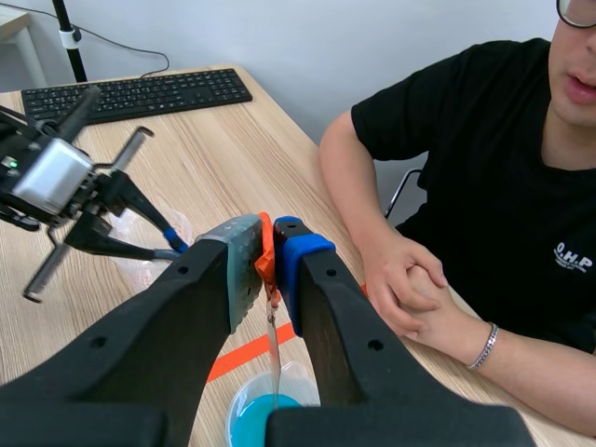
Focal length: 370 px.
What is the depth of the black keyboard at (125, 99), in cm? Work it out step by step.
True size ≈ 41.2 cm
Endpoints: (25, 110), (245, 87)
Size in the image = √((245 - 25)² + (110 - 87)²) = 221 px
Depth = focal length · true size / size in the image = 370 · 41.2 / 221 = 69.0 cm
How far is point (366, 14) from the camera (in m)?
0.765
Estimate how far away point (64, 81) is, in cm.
99.4
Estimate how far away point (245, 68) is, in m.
0.895
